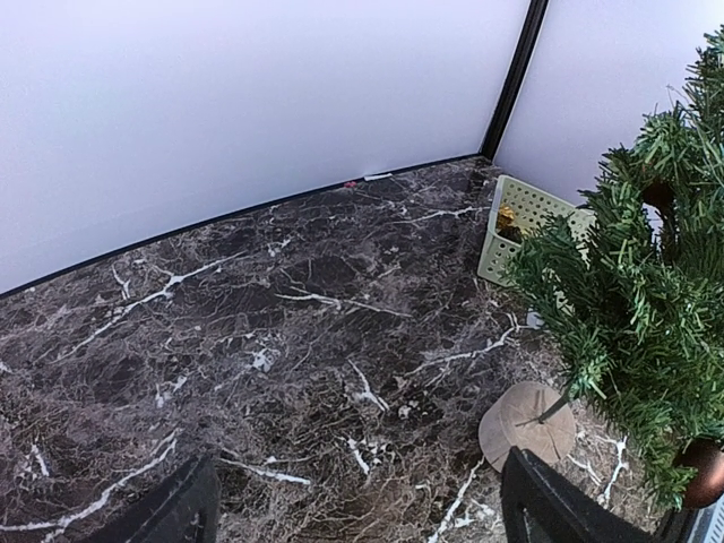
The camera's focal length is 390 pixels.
> Which one is deeper in the image, pixel (x=499, y=248) or pixel (x=42, y=181)? Tell me briefly.
I think pixel (x=499, y=248).
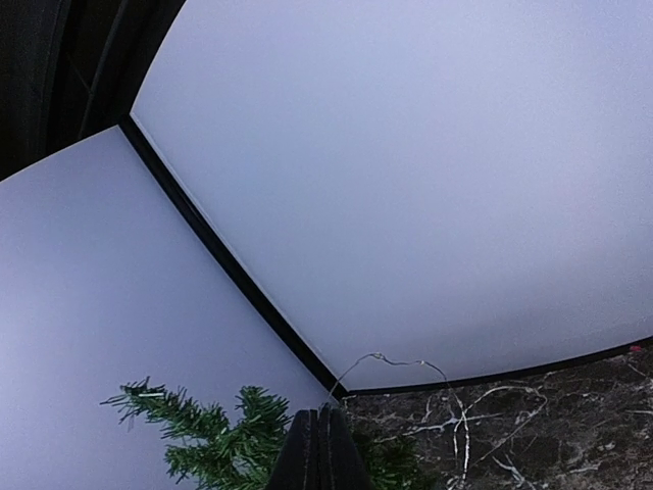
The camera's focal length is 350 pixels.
> Which one is deeper in the image, pixel (x=79, y=262) or pixel (x=375, y=23)? Tell me briefly.
I think pixel (x=79, y=262).
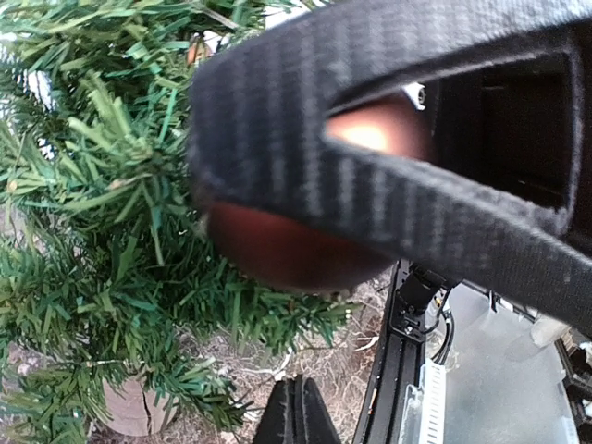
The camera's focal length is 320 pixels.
> Which one is deeper in the image, pixel (x=507, y=311) or pixel (x=437, y=361)? Tell me briefly.
I think pixel (x=507, y=311).
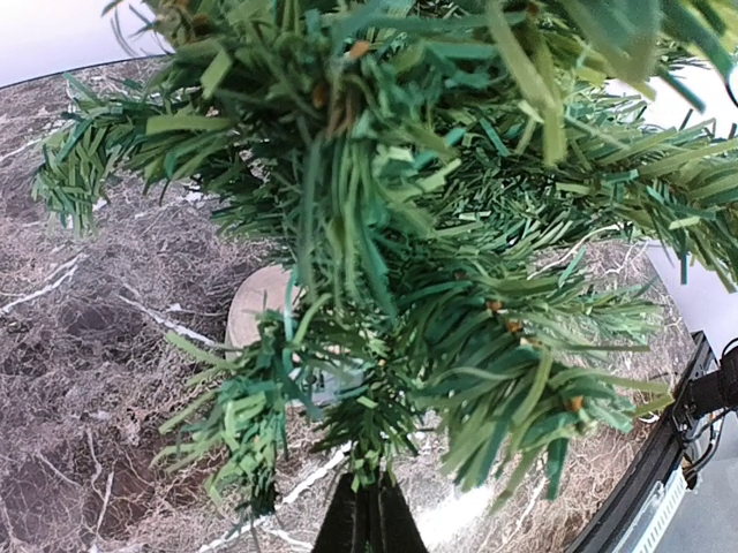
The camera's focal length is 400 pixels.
> Which one is deeper in the image, pixel (x=446, y=499) or pixel (x=175, y=452)? Tell me briefly.
I think pixel (x=446, y=499).
